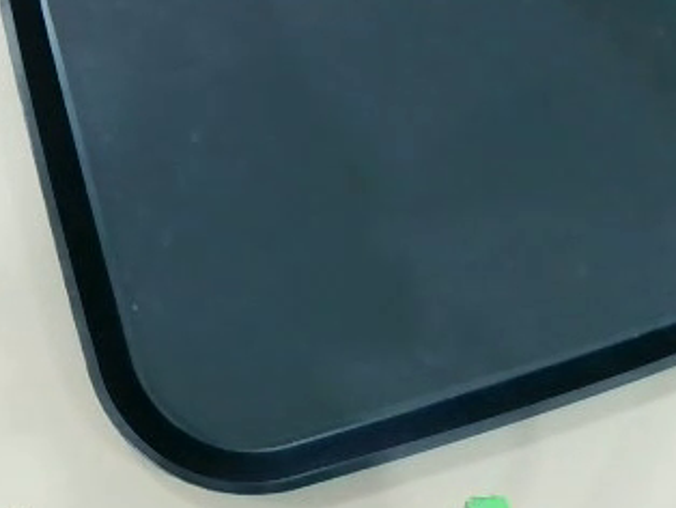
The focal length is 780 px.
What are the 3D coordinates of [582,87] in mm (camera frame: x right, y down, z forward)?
(99, -68, 301)

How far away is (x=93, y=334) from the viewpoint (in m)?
0.26

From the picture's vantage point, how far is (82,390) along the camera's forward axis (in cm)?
27.3

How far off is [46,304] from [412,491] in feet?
0.50

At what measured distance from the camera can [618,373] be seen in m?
0.27

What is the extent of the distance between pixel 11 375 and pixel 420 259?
0.16 metres

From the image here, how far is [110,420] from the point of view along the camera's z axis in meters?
0.27

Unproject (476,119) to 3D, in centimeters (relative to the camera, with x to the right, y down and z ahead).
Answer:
(5.4, -5.2, 29.6)

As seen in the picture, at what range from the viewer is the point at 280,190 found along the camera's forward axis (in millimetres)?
286

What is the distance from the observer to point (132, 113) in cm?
28.7

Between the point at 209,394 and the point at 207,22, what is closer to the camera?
the point at 209,394

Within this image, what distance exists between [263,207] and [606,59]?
6.05 inches

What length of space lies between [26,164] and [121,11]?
0.236 ft

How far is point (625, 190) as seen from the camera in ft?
0.97

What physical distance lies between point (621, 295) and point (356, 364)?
0.11 metres

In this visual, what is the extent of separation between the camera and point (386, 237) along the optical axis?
0.938ft

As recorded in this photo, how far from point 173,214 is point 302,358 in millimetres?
71

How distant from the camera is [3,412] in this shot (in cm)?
27.0

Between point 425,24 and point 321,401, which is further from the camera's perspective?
point 425,24

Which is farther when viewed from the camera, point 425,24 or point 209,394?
point 425,24

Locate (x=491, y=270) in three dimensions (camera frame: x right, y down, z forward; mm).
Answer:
(57, 6, 287)
